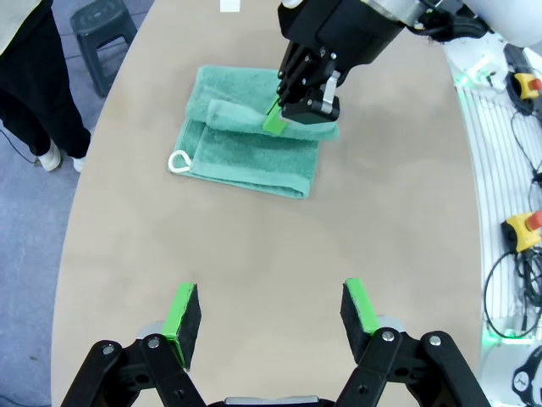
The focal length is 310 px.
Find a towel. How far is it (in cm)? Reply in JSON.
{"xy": [246, 153], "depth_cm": 38.8}
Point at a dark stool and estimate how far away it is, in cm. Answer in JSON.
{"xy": [102, 21], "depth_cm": 103.3}
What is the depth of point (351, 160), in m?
0.412
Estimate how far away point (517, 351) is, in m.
0.410
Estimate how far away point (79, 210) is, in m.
0.357
